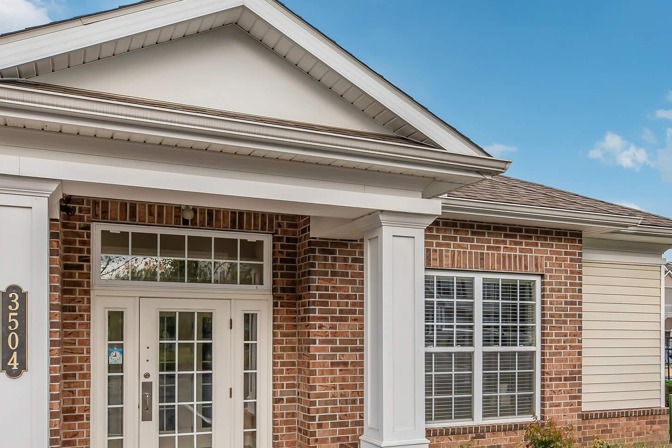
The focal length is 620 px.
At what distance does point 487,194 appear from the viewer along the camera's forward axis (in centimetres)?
803

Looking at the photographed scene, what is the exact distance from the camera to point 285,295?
715cm

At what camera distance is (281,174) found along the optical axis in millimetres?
5109

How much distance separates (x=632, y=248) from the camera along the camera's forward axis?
357 inches

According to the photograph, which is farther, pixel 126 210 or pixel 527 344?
pixel 527 344

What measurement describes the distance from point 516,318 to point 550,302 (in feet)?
1.79

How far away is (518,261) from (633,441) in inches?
129

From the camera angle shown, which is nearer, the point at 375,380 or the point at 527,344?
the point at 375,380

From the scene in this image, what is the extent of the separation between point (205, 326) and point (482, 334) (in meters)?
3.45

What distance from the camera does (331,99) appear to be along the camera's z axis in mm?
5710

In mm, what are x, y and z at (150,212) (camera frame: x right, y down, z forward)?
(-1933, -109, 6522)

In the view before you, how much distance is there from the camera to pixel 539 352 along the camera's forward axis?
804 cm

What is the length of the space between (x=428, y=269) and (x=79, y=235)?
12.8 ft

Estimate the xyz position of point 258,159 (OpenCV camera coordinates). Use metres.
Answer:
(-0.61, -0.50, 5.00)

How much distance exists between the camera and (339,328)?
700 cm

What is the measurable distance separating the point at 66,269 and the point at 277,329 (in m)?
2.32

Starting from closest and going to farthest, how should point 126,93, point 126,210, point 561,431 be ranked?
point 126,93
point 126,210
point 561,431

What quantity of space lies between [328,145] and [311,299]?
7.75 feet

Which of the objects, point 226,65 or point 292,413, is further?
point 292,413

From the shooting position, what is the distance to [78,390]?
20.0 ft

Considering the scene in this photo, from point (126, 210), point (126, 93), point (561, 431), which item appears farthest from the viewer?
point (561, 431)

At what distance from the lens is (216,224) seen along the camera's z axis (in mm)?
6832

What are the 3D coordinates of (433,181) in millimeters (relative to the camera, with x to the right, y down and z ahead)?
(891, -375, 5711)
